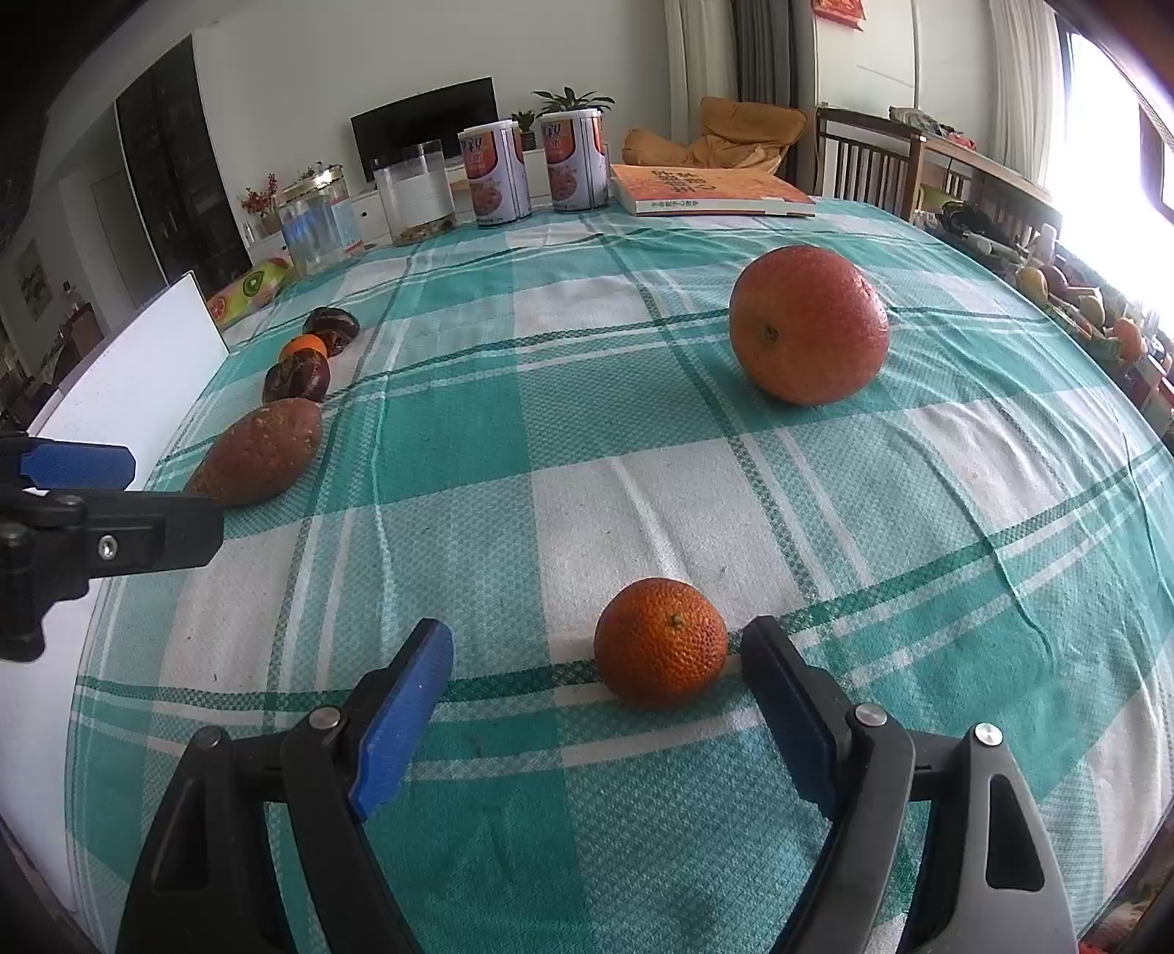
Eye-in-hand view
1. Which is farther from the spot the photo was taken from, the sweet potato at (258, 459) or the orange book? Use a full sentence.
Checking the sweet potato at (258, 459) against the orange book, the farther from the camera turns out to be the orange book.
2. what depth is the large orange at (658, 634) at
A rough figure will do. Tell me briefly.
The depth of the large orange at (658, 634) is 10 cm.
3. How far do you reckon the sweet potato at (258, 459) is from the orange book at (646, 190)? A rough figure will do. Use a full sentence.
The orange book at (646, 190) lies at a distance from the sweet potato at (258, 459) of about 42 cm.
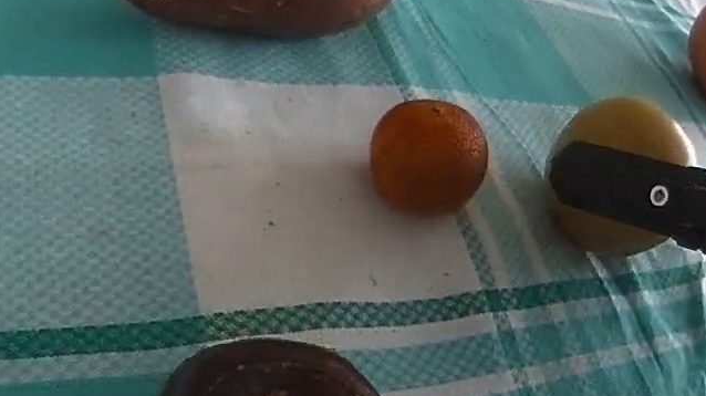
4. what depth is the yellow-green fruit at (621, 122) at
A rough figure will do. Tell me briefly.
The depth of the yellow-green fruit at (621, 122) is 18 cm.
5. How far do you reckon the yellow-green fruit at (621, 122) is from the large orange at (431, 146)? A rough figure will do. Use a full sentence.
The large orange at (431, 146) lies at a distance from the yellow-green fruit at (621, 122) of about 6 cm.
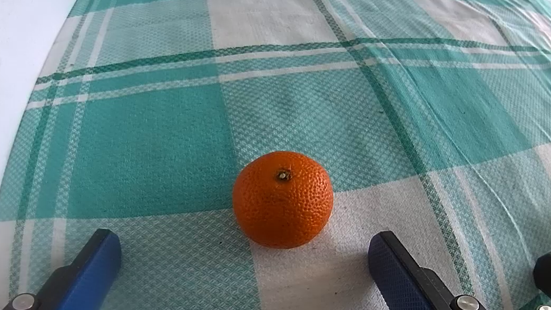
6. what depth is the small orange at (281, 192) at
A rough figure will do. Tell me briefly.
The depth of the small orange at (281, 192) is 10 cm.
